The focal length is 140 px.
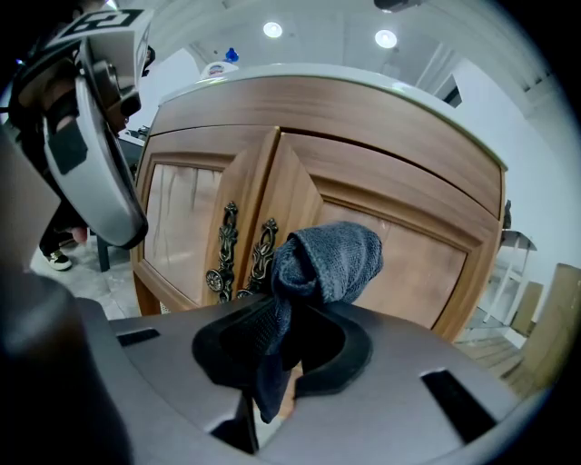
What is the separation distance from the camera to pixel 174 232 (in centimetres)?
15.8

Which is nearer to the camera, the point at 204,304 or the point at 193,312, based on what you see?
the point at 193,312

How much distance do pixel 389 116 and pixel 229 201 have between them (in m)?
0.17

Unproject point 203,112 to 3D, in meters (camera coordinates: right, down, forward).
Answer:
(-0.108, -0.148, 0.128)

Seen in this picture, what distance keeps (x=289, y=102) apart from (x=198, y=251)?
0.19 metres

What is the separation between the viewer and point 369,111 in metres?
0.09

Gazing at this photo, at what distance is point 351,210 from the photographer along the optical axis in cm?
10.8

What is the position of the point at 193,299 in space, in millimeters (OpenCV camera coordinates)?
(-131, 99, 156)

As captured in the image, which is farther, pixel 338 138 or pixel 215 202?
pixel 215 202

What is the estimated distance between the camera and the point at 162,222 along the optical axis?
0.545ft

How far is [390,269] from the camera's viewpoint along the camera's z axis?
103 millimetres

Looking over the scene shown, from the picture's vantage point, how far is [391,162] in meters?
0.09

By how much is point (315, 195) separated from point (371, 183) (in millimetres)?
47

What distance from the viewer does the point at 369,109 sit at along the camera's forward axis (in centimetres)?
9.1

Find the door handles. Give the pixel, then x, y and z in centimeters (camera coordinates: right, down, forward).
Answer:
(226, 245), at (-5.8, 1.7, 12.2)

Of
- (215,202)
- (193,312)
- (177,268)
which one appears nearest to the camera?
(193,312)

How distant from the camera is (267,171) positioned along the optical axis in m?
0.12
